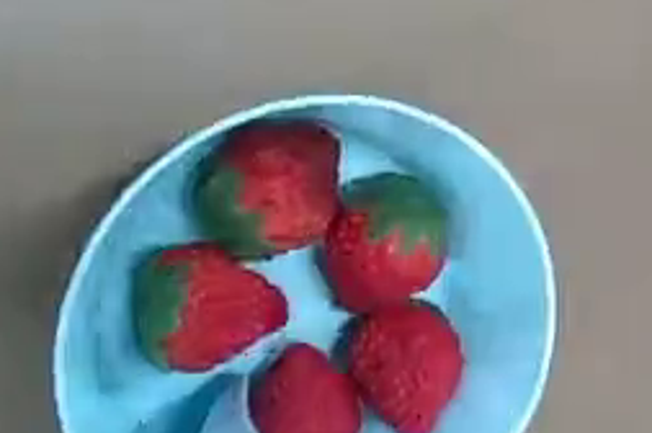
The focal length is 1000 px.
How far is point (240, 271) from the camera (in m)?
0.240
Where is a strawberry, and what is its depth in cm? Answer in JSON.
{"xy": [204, 305], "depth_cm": 23.3}
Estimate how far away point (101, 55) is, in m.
0.236
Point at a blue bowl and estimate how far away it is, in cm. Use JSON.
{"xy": [130, 418], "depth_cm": 23.9}
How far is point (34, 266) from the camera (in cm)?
24.2
